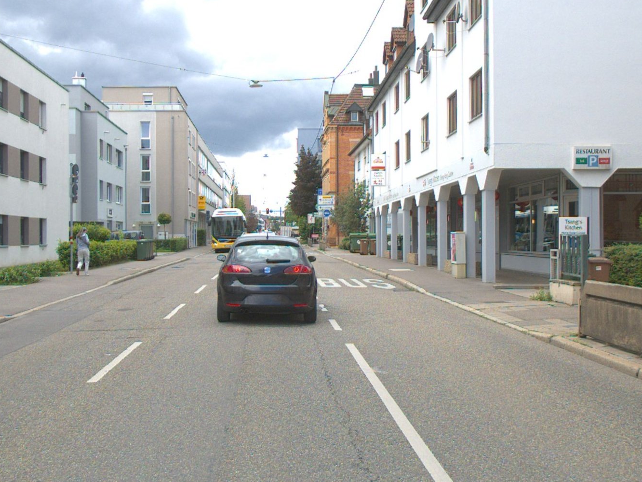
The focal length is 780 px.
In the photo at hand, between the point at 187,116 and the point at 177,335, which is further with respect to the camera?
the point at 187,116

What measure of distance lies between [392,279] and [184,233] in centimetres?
4566

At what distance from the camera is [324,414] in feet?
22.0

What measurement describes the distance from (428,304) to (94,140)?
4080 centimetres

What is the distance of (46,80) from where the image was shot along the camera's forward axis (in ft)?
133

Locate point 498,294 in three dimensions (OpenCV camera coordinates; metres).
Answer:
(4.39, 1.24, 19.47)

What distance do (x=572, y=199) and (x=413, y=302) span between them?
343 inches

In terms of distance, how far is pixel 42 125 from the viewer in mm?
40565

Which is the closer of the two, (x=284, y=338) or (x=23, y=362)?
(x=23, y=362)

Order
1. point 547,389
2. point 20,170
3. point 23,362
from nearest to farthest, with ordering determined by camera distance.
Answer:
point 547,389
point 23,362
point 20,170

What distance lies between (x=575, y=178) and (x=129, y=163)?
52806mm

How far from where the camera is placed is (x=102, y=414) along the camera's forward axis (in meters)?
6.58

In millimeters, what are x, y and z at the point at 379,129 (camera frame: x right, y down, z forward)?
(3510, -6355, 46751)

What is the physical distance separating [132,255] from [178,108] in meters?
30.8

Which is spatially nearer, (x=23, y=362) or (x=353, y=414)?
(x=353, y=414)

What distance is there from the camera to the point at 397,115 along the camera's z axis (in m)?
39.7

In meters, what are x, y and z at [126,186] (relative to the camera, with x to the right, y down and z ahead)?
(-16.09, -4.29, 63.62)

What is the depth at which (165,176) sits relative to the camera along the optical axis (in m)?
68.9

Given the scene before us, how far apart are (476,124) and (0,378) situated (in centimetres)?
1796

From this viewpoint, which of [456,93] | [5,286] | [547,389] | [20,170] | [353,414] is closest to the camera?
[353,414]

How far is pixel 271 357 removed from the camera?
9.44 meters

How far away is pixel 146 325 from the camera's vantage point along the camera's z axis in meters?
12.9

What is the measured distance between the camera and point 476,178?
2473 cm
